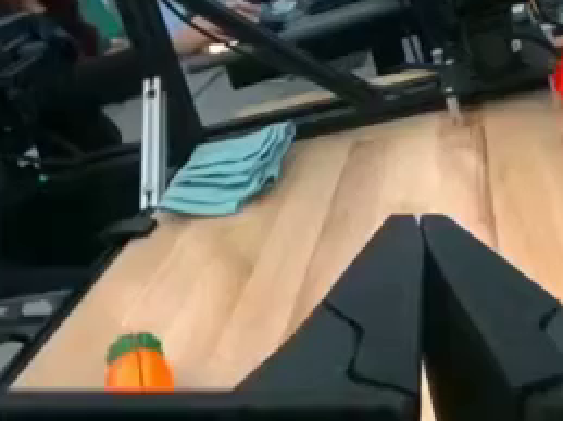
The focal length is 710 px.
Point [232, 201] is 0cm above the table.
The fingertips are 20cm off the table.
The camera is 25cm above the table.
